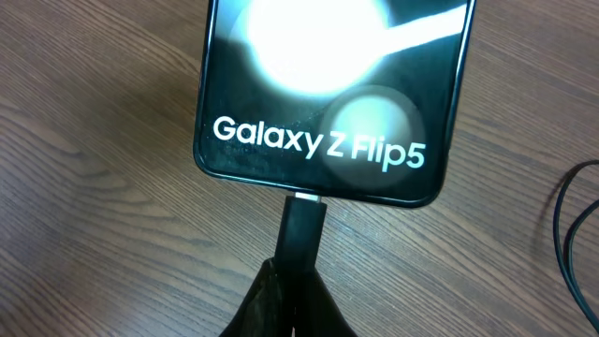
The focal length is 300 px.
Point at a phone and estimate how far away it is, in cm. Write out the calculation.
Position in the image: (331, 79)
Edges: (201, 76), (456, 105)
Apparent span = sqrt((456 - 201)^2 + (105 - 76)^2) = 257 px
Actual span ≈ 6.6 cm
Depth = focal length * actual span / apparent span = 300 * 6.6 / 257 = 7.7 cm
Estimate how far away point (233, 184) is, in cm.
32.7
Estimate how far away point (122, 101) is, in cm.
35.1
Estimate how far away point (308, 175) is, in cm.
7.9
